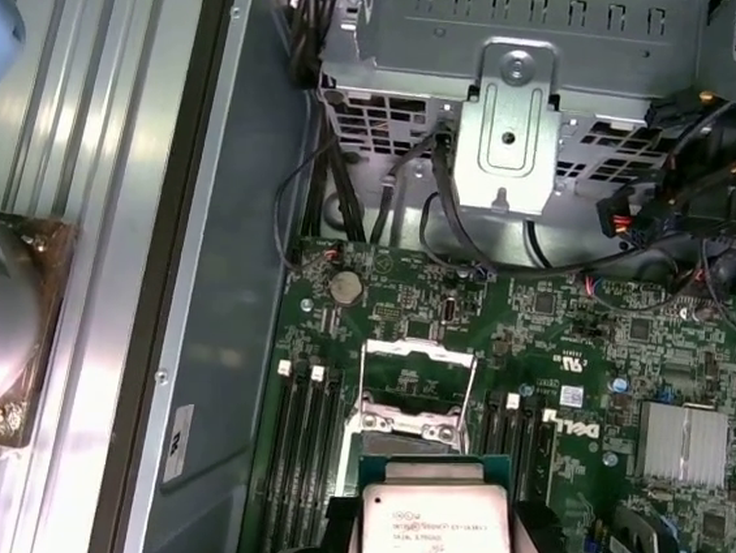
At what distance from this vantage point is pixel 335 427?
0.316 metres

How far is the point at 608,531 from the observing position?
272 mm

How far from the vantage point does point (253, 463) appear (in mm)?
319

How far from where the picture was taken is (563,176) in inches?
12.98

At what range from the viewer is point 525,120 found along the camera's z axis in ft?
0.814

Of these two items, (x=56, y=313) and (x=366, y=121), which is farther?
(x=56, y=313)

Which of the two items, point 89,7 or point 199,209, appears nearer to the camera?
point 199,209

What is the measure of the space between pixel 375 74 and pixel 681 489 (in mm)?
290

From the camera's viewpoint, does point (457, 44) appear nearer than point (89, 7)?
Yes

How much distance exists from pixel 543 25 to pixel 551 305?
0.157 m

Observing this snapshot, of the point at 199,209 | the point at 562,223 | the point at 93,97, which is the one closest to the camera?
the point at 199,209

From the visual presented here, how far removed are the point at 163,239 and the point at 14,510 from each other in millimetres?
296

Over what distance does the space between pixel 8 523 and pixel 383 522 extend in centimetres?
34.6

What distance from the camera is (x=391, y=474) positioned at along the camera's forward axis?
5.58 inches

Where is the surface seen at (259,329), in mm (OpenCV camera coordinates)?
(-63, 31, 302)

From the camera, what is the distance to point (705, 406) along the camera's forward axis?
11.43 inches

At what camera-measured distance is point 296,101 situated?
0.308 metres

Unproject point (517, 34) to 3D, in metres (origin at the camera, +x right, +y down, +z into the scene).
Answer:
(0.074, -0.120, 0.254)

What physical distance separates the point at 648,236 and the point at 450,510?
16.2cm

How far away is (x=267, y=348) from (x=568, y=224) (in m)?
0.209

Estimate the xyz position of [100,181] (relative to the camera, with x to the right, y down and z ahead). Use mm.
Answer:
(-196, -69, 379)

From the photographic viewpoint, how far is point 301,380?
315 mm

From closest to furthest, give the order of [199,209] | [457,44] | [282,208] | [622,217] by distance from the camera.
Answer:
[199,209] < [457,44] < [622,217] < [282,208]
